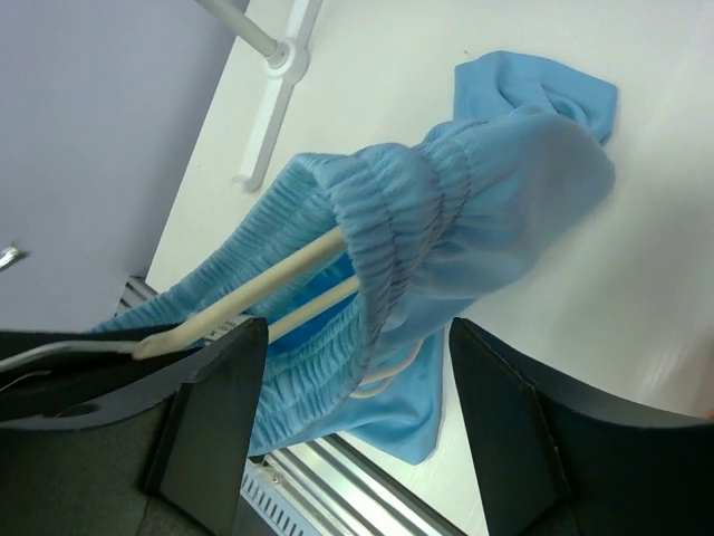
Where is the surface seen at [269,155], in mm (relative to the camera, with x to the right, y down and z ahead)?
(-124, -158, 588)

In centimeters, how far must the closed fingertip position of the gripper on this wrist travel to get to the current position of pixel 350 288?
4.0

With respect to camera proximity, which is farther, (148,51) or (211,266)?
(148,51)

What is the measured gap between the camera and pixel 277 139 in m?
0.588

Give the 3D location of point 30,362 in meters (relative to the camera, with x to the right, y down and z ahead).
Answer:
(-0.104, 0.028, 0.135)

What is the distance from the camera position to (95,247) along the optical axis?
67.7 centimetres

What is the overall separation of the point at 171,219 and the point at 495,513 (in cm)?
69.6

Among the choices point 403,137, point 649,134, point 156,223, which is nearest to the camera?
point 649,134

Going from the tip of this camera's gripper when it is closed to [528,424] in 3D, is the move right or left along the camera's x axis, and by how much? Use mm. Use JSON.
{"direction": "right", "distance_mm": 33}

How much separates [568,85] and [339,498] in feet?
1.506

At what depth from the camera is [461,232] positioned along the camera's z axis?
0.528 ft

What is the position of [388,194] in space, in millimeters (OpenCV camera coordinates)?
(8, -23, 127)

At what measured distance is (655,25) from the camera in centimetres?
36.2

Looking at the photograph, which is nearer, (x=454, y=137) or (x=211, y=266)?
(x=454, y=137)

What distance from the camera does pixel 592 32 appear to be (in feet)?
1.271

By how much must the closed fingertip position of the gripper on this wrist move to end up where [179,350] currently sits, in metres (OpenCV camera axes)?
(-0.068, 0.010, 0.017)

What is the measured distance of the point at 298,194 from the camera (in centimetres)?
17.2

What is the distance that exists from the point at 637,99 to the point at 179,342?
0.396 m

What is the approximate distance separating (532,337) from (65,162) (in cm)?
63.9

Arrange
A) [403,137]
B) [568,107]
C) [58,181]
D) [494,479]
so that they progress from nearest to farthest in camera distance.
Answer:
[494,479] < [568,107] < [403,137] < [58,181]

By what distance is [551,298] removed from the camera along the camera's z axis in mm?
374

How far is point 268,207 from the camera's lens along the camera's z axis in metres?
0.182

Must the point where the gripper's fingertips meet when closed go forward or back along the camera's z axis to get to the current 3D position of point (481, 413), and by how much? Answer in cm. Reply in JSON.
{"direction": "back", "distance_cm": 3.5}

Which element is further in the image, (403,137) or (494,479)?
(403,137)

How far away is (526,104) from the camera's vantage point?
1.285 feet

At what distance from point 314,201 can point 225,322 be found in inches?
2.21
